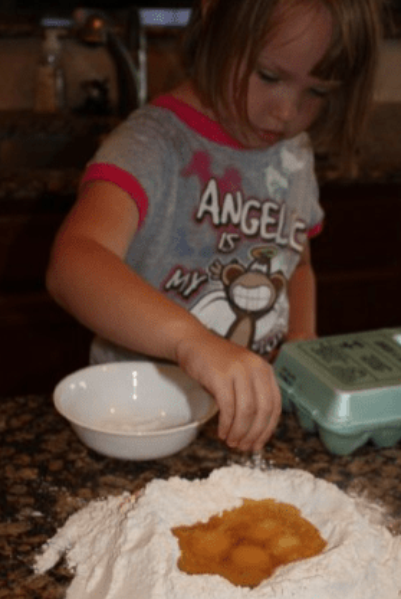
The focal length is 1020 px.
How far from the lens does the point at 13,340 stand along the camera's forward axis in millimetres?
2014

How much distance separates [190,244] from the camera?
132 centimetres

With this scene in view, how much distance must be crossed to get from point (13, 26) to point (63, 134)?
0.27 meters

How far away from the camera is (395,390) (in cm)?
101

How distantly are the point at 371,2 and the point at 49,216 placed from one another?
0.90 meters

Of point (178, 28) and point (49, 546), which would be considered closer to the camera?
point (49, 546)

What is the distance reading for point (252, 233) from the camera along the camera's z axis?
4.50 feet

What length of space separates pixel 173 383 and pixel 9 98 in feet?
4.83

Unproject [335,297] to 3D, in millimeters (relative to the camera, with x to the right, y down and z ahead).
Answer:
(294, -5, 2207)

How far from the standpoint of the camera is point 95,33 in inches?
84.8

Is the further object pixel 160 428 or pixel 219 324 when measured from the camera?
pixel 219 324

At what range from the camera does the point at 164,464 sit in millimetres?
998

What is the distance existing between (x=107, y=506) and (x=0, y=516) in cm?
10

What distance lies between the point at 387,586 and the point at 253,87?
63cm

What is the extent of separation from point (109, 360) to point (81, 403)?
1.12ft

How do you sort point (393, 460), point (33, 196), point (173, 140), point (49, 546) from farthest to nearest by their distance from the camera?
point (33, 196) → point (173, 140) → point (393, 460) → point (49, 546)

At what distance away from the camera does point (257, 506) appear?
0.89 m

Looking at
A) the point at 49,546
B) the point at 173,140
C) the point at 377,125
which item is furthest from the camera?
the point at 377,125

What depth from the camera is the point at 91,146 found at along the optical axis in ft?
7.53

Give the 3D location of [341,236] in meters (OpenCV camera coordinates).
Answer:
(0.30, -0.13, 2.15)

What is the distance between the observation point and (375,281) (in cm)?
222

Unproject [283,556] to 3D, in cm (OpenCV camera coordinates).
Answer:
(7, 21, 81)

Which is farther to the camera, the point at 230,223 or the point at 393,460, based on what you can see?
the point at 230,223
